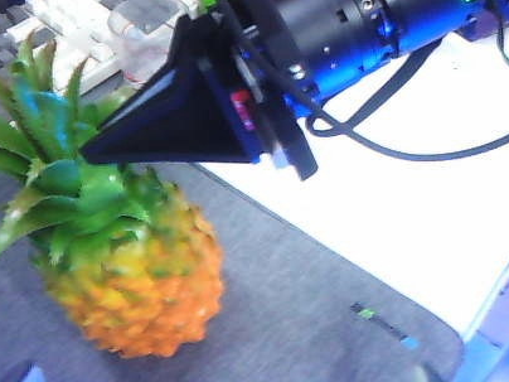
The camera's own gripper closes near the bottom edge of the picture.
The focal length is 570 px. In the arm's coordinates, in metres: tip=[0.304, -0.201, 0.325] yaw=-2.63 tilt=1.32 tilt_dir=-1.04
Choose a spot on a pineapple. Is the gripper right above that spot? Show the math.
Pineapple: at (127, 256)
Spot straight below the gripper: below the image
Offset right in the image ≈ -0.087 m
Offset up in the image ≈ 0.136 m
Image right, in the arm's axes = (cos(yaw), sin(yaw)) = (cos(-2.63), sin(-2.63)) = (-0.872, -0.490)
Image up, in the arm's axes = (-sin(yaw), cos(yaw)) = (0.490, -0.872)
Move = offset right × image right + offset up × image up = -0.087 × (-0.872, -0.490) + 0.136 × (0.490, -0.872) = (0.143, -0.076) m
New position = tip + move = (0.304, -0.201) + (0.143, -0.076) = (0.447, -0.277) m
Length of the move = √(0.143² + (-0.076)²) = 0.162 m
Lined up (within 0.02 m)? 0.162 ≥ 0.02, so no
